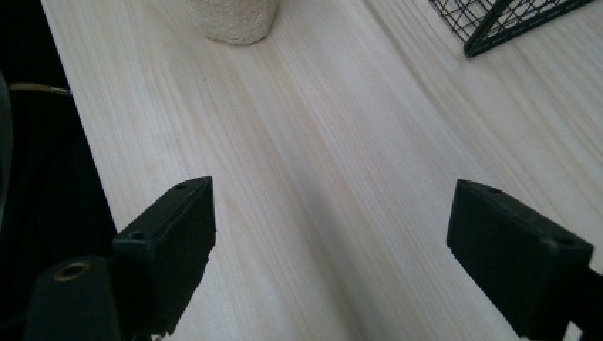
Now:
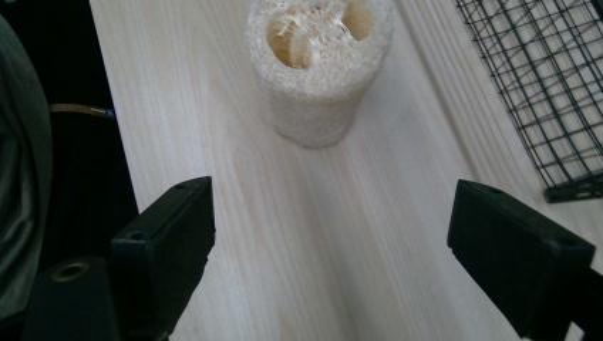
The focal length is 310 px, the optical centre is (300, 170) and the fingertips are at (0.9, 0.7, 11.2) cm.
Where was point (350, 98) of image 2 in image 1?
out of view
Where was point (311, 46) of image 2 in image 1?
out of view
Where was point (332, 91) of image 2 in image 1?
out of view
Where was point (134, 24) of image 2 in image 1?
out of view
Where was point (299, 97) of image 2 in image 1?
out of view
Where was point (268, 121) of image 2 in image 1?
[198, 27]
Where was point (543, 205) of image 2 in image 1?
[466, 63]
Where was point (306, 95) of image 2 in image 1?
out of view
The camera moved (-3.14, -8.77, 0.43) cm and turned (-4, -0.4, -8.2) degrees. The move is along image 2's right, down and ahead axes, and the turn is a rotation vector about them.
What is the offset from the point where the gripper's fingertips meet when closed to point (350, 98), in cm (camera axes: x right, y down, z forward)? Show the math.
Same point in image 1: out of view, so can't triangulate
Depth ≈ 13.7 cm
Right of the camera = (x − centre x) × depth ÷ focal length = (350 − 300) × 13.7 ÷ 310 = 2.2 cm
Down from the camera = (y − centre y) × depth ÷ focal length = (98 − 170) × 13.7 ÷ 310 = -3.2 cm
Offset = (right, down, depth) − fingertips = (2.2, -3.2, 13.7) − (0.9, 0.7, 11.2) = (1.3, -3.9, 2.5) cm
Would the fingertips close on that exact spot? no
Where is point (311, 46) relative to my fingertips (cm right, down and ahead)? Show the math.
Same point in image 1: out of view, so can't triangulate
Depth ≈ 12.7 cm
Right of the camera = (x − centre x) × depth ÷ focal length = (311 − 300) × 12.7 ÷ 310 = 0.5 cm
Down from the camera = (y − centre y) × depth ÷ focal length = (46 − 170) × 12.7 ÷ 310 = -5.1 cm
Offset = (right, down, depth) − fingertips = (0.5, -5.1, 12.7) − (0.9, 0.7, 11.2) = (-0.4, -5.8, 1.5) cm
Would the fingertips close on that exact spot? no
